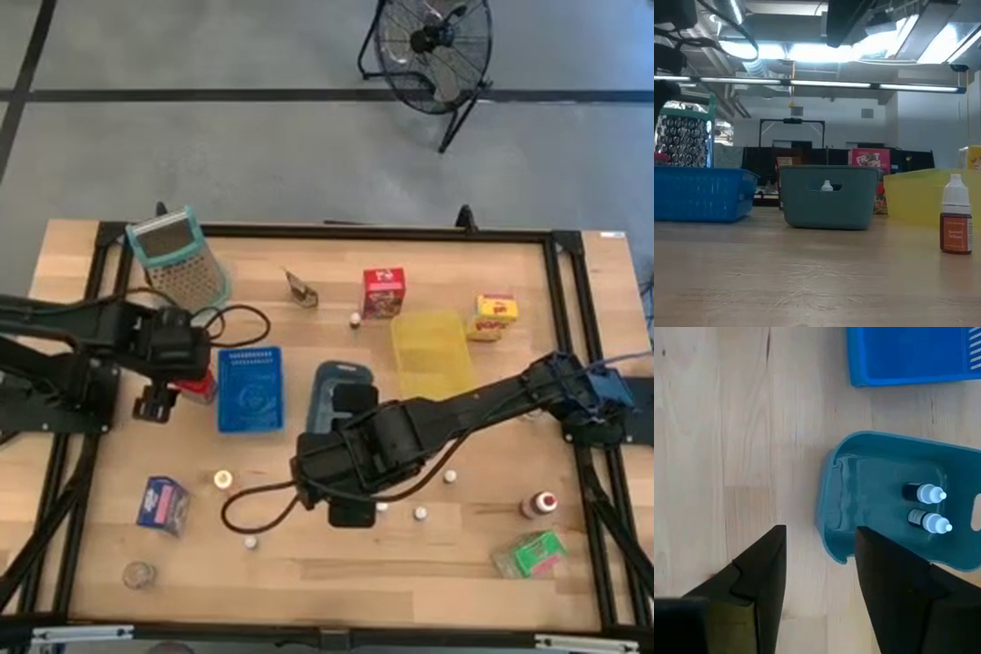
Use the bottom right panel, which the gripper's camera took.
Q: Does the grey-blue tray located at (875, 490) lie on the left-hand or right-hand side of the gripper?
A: Right, judging by the image.
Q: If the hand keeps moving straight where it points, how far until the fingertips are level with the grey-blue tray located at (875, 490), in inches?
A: Close to 6.9 inches.
